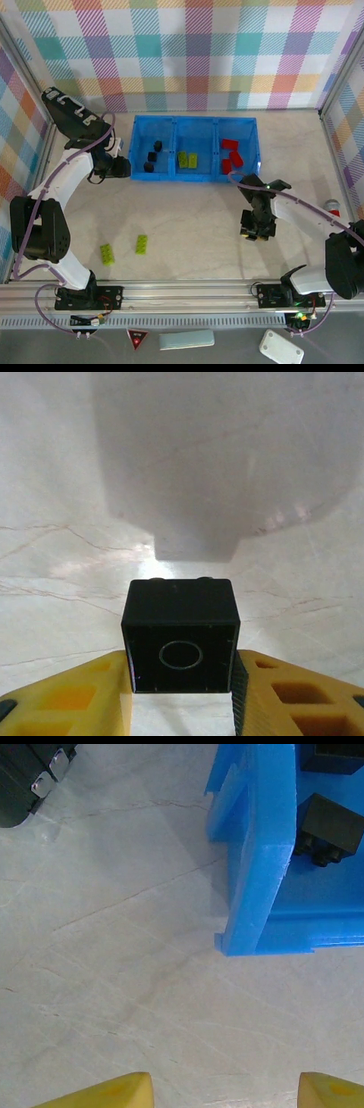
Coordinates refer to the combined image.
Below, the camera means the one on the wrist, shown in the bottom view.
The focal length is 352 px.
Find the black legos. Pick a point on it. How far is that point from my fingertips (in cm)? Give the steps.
Where the fingertips would meet: pixel (225, 1092), depth ≈ 9.3 cm
Black legos: pixel (329, 830), depth ≈ 17.3 cm
Forward = object depth − fingertip depth = 17.3 − 9.3 = 8.0 cm
Right of the fingertips ≈ 5.2 cm
Down from the fingertips ≈ -9.9 cm
Total distance = √(forward² + right² + down²) = √(8.0² + 5.2² + (-9.9)²) = 13.7 cm
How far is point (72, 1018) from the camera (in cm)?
19.6
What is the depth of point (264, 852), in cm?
9.3
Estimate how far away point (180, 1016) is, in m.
0.206
